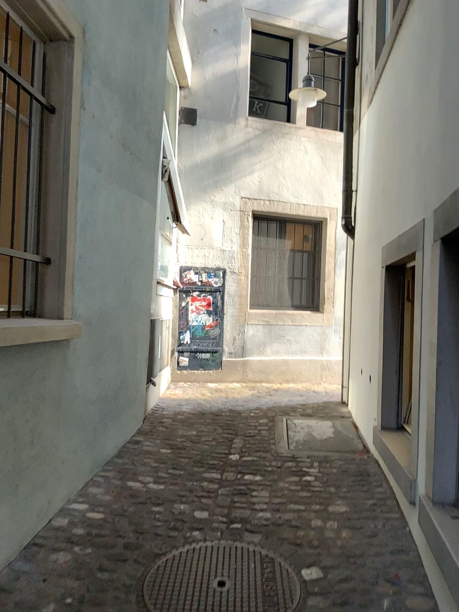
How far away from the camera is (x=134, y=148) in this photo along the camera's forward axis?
12.6 ft

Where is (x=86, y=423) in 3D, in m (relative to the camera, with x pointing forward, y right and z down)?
(3.15, -0.89, 0.73)

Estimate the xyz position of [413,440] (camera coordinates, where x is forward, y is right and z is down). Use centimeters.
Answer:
(240, 86, 64)

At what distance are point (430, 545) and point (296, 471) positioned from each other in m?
1.58

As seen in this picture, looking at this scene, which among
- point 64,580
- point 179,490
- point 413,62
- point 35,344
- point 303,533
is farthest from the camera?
point 179,490

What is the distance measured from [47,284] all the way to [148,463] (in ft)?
5.08

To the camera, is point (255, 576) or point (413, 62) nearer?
point (255, 576)

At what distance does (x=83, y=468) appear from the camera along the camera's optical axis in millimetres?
3146

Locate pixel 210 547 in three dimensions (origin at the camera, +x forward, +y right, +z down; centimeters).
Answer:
(252, -10, 120)

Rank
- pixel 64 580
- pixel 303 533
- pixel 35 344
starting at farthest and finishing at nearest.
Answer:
1. pixel 303 533
2. pixel 35 344
3. pixel 64 580

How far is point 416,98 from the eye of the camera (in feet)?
9.09

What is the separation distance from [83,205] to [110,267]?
1.98 ft

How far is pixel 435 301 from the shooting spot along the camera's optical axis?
227 centimetres

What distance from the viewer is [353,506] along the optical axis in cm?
295

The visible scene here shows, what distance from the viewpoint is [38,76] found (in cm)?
271

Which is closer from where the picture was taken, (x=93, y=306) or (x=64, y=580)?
(x=64, y=580)

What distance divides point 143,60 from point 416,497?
150 inches

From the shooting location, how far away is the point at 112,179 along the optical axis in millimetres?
3418

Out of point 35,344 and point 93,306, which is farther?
point 93,306

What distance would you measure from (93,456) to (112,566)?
1.07 meters

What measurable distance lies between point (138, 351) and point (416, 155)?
264 centimetres

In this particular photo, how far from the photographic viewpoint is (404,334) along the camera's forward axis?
3326mm

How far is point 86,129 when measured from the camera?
2957mm
